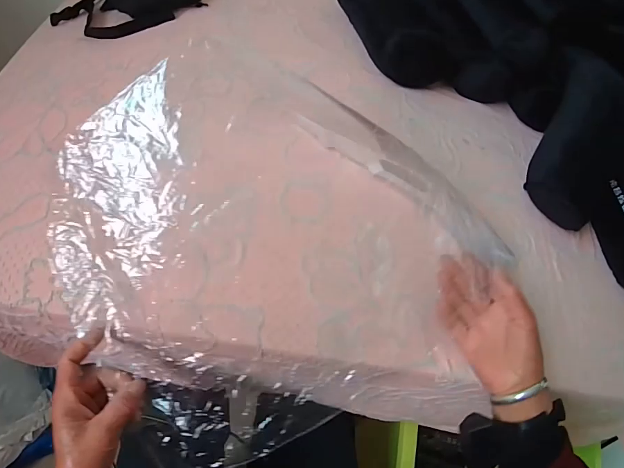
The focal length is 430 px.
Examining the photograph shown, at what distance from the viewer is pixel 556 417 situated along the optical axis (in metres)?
0.325

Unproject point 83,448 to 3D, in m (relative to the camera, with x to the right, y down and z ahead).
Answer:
(-0.169, 0.161, 0.258)

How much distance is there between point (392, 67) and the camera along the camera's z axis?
24.47 inches

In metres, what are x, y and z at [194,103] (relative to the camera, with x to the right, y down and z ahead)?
(-0.141, -0.172, 0.516)

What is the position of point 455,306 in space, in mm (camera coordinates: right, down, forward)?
(145, 65, 404)

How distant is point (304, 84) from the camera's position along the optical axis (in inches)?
23.18

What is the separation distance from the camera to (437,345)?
396mm

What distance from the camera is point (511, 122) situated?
709mm

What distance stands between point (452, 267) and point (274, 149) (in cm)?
23.8

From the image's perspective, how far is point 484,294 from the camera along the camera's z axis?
0.392 meters

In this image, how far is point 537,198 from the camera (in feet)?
1.862

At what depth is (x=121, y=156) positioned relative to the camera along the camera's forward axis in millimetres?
281

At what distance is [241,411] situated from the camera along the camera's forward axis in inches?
12.62
